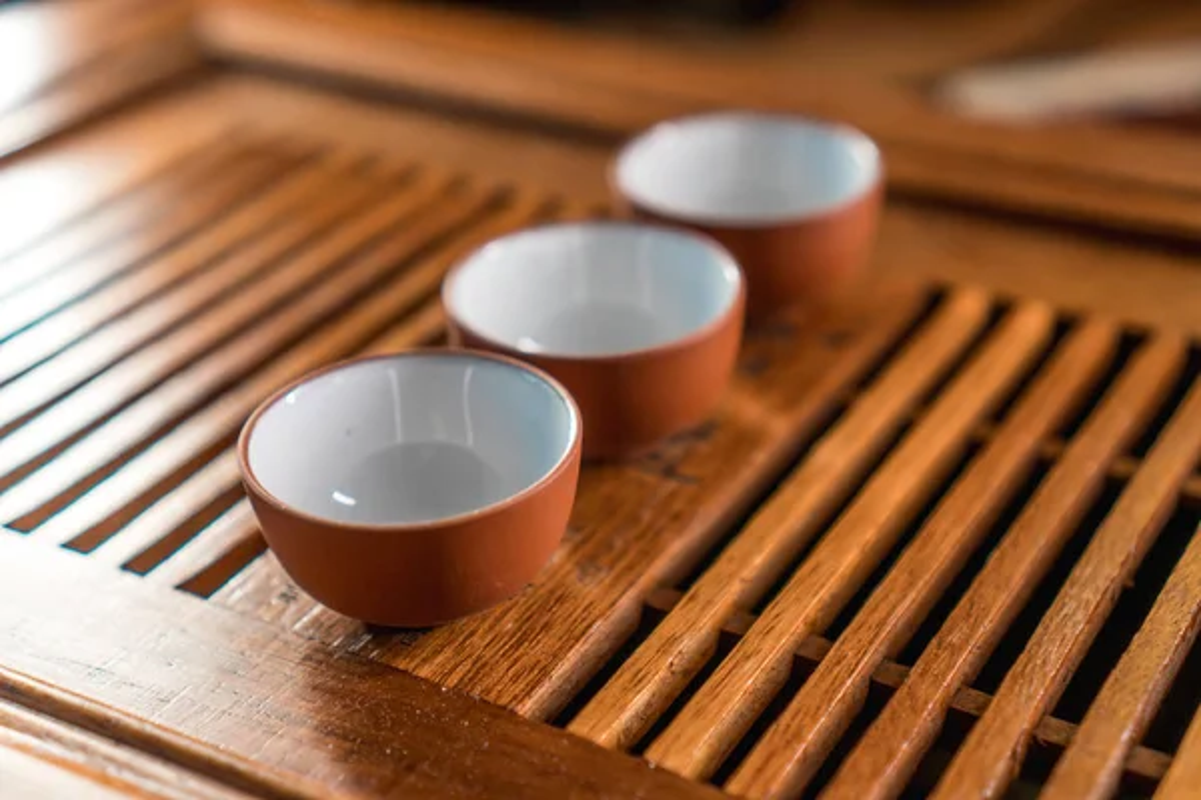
object width the brown clay teacup located at 415,483: 6 centimetres
the cup rim located at 427,523 measured length: 6 centimetres
